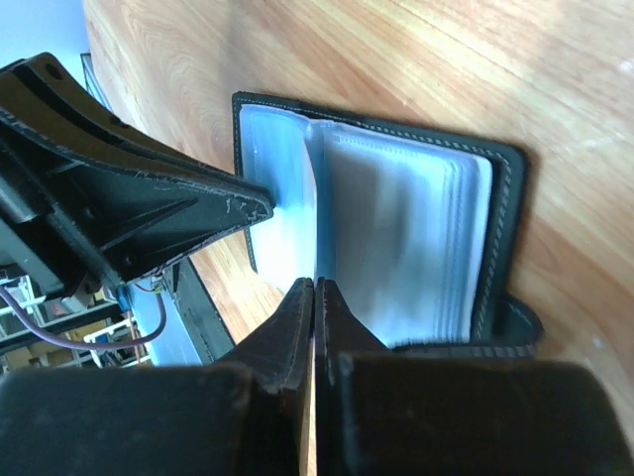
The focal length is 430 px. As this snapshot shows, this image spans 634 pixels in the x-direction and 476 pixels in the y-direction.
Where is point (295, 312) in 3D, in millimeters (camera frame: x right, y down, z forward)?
(-5, 19, 106)

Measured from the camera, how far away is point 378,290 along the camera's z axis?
0.159 m

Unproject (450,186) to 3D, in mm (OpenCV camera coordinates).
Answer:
(37, -14, 119)

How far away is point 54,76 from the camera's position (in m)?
0.181

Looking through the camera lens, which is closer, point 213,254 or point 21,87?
point 21,87

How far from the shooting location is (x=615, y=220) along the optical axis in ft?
0.300

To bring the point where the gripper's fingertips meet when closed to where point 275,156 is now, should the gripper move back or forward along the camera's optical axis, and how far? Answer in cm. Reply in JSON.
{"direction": "forward", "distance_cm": 4.3}

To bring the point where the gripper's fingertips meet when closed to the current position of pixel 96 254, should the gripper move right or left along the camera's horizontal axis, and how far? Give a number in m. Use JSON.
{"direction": "left", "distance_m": 0.089}

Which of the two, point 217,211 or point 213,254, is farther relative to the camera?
point 213,254

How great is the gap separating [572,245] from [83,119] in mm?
190

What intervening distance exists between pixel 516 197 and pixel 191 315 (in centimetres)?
39.6

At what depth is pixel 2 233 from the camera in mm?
168

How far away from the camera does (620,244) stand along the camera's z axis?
0.092 m

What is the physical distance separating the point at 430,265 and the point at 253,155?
113 millimetres

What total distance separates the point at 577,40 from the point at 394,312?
0.323 feet

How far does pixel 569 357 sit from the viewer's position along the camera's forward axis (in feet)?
0.359

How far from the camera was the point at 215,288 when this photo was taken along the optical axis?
1.205 feet

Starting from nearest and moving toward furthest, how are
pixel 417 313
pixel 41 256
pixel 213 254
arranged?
pixel 417 313, pixel 41 256, pixel 213 254

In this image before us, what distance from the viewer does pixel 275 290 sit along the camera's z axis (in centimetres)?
25.7

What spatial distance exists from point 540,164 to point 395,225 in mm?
51

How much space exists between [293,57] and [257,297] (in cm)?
16.3

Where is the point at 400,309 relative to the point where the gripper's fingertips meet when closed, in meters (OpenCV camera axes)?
(0.037, 0.008, 0.002)

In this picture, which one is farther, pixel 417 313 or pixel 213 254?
pixel 213 254

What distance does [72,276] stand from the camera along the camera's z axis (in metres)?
0.188

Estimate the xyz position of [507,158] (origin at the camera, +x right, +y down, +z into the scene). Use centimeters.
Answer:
(4.7, -2.0, 10.5)

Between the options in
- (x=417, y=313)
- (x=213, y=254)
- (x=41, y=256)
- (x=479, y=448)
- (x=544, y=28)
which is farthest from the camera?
(x=213, y=254)

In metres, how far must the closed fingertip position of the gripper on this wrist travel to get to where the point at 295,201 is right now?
0.050
